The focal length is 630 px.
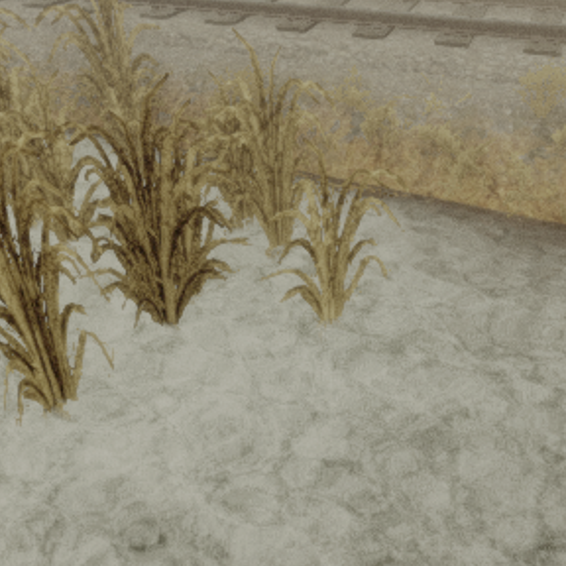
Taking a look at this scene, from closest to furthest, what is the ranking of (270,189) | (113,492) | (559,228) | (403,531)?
(403,531)
(113,492)
(270,189)
(559,228)

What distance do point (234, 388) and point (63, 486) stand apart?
3.55 feet

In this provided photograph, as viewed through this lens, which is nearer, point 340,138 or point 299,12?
point 340,138

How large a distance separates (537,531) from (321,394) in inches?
54.4

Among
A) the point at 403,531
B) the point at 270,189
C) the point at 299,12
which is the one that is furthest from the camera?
the point at 299,12

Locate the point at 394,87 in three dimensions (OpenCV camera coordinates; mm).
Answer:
(1162, -2045, 6259)

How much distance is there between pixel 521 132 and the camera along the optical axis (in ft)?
18.4

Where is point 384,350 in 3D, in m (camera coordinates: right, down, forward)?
(0.69, 0.43, 4.29)

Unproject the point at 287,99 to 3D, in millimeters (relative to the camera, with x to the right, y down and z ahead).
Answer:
(60, -1942, 6374)

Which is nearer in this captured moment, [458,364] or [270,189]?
[458,364]

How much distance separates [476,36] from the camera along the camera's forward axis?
712 cm

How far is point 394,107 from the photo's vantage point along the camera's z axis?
19.8 ft

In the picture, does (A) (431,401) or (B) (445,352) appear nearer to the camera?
(A) (431,401)

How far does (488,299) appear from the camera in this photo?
461 centimetres

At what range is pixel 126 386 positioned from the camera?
4.18m

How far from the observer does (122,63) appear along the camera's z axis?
5.87m

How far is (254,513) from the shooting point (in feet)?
11.4

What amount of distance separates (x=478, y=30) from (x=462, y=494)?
558 centimetres

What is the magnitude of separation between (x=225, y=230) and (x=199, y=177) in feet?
4.28

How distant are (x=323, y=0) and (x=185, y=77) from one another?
291cm

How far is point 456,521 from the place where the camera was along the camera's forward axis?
3356mm

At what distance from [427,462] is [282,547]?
0.91 meters

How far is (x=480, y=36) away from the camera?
23.4 ft
